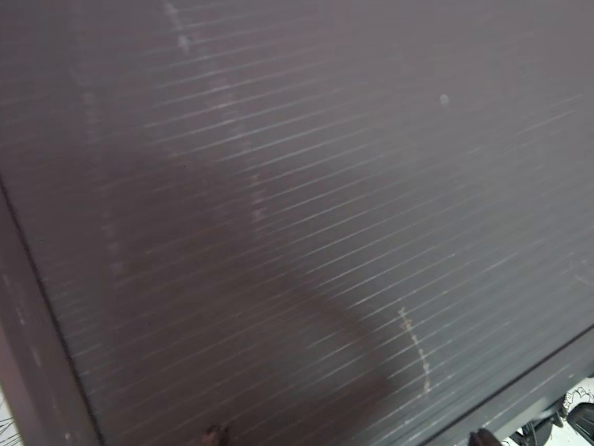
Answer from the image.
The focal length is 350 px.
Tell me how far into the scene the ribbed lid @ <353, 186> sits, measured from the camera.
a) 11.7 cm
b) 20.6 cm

a

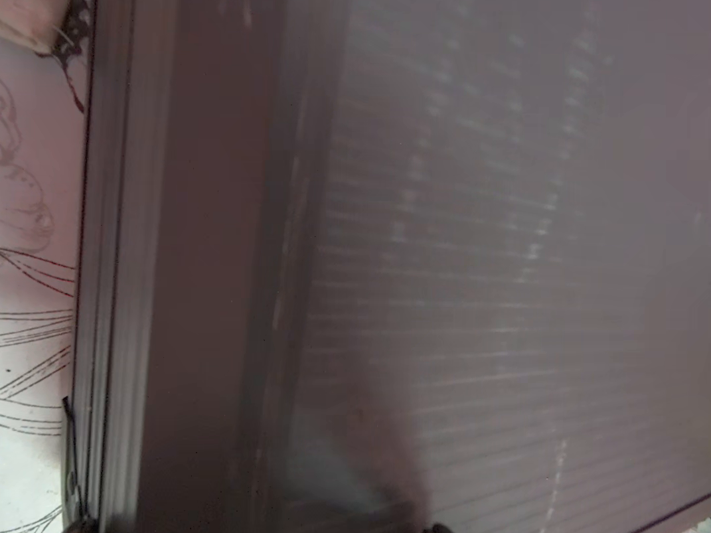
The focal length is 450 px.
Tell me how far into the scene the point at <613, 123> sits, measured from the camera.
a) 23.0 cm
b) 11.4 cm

b

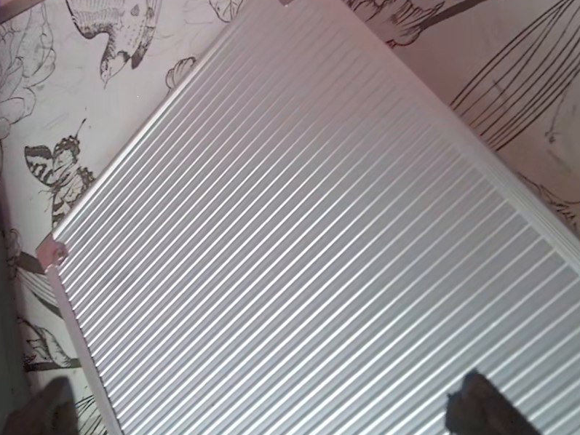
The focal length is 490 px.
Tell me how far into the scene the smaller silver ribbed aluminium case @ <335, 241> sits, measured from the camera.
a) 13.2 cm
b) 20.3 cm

b

